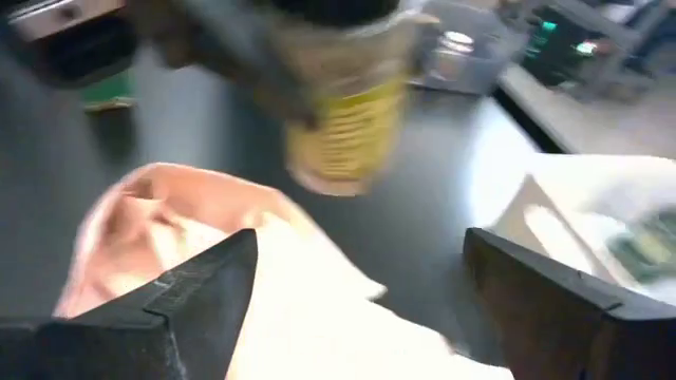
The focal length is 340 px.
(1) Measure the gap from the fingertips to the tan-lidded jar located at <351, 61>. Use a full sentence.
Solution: Measured at the fingertips, my distance to the tan-lidded jar located at <351, 61> is 0.060 m.
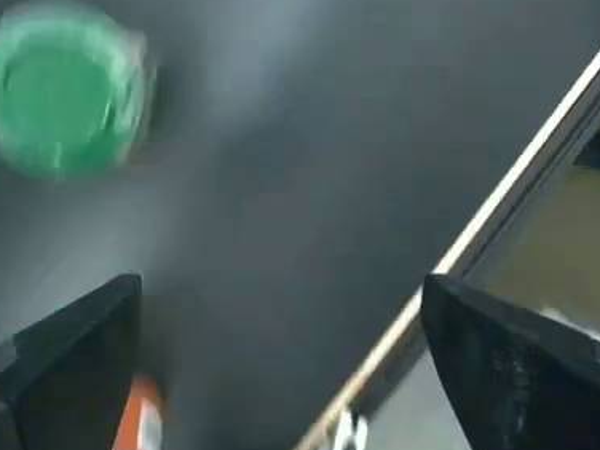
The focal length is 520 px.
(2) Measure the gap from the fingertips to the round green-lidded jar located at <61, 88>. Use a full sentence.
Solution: Measured at the fingertips, my distance to the round green-lidded jar located at <61, 88> is 0.080 m.
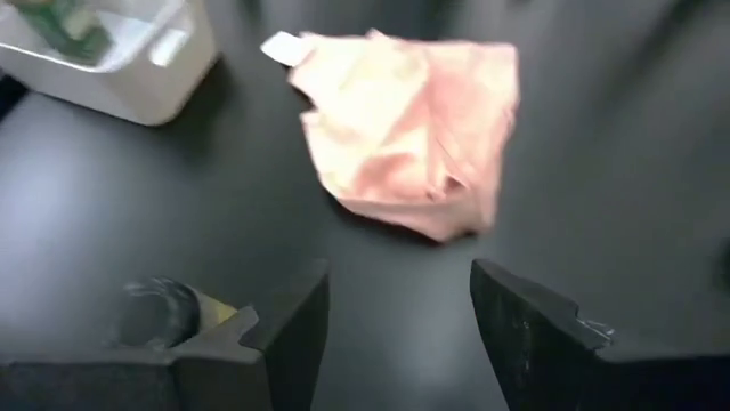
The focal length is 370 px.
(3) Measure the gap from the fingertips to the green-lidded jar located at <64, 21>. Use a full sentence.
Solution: Measured at the fingertips, my distance to the green-lidded jar located at <64, 21> is 0.431 m.
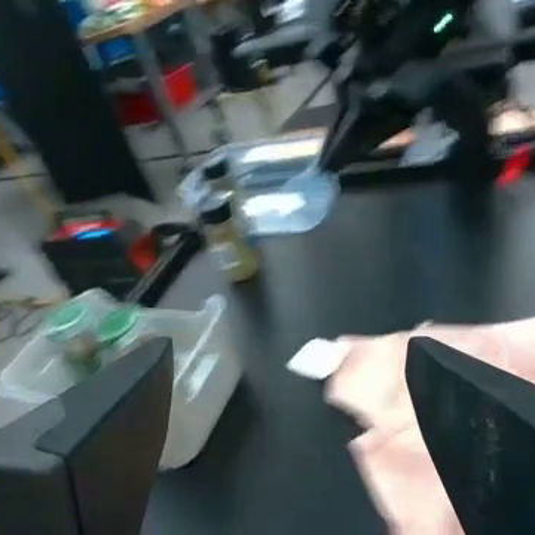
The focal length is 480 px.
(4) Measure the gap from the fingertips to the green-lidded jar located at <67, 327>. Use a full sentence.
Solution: Measured at the fingertips, my distance to the green-lidded jar located at <67, 327> is 0.366 m.
